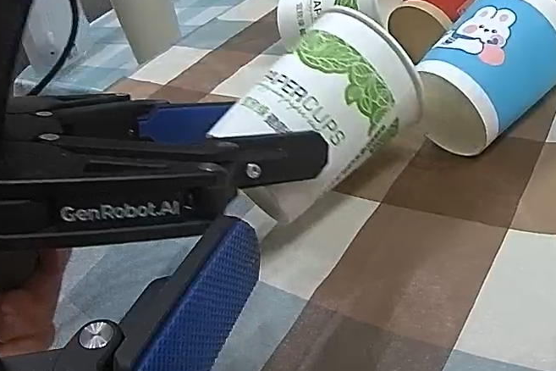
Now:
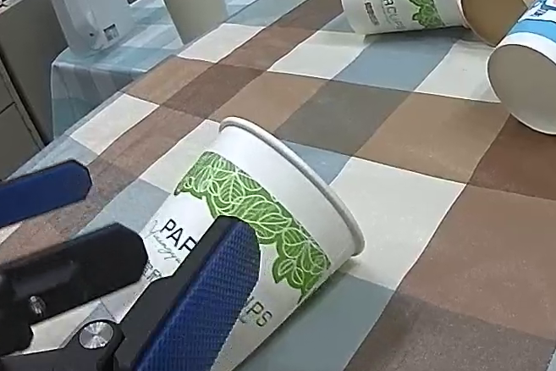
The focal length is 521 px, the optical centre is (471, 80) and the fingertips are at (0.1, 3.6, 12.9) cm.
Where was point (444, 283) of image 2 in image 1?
[352, 294]
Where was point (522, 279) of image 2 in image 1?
[423, 292]
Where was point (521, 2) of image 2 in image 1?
[441, 29]
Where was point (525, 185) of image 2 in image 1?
[434, 204]
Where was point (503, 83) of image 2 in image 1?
[420, 107]
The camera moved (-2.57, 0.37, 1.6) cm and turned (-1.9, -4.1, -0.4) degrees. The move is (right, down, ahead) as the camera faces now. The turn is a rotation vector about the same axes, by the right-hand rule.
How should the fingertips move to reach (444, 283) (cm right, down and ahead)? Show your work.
In image 1: (352, 294)
Lens distortion: too large to triangulate
Depth by eye ≈ 19.5 cm
Right of the camera ≈ -1.1 cm
Down from the camera ≈ 8.0 cm
From the fingertips = (right, down, depth) - fingertips = (-1.1, 8.0, 19.5) - (0.1, 3.6, 12.9) = (-1.2, 4.4, 6.6) cm
Would closing now pinch that exact spot? no
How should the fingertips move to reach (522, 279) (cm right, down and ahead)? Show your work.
In image 1: (423, 292)
Lens distortion: too large to triangulate
Depth by eye ≈ 19.1 cm
Right of the camera ≈ 2.0 cm
Down from the camera ≈ 7.7 cm
From the fingertips = (right, down, depth) - fingertips = (2.0, 7.7, 19.1) - (0.1, 3.6, 12.9) = (1.9, 4.1, 6.2) cm
Would closing now pinch that exact spot? no
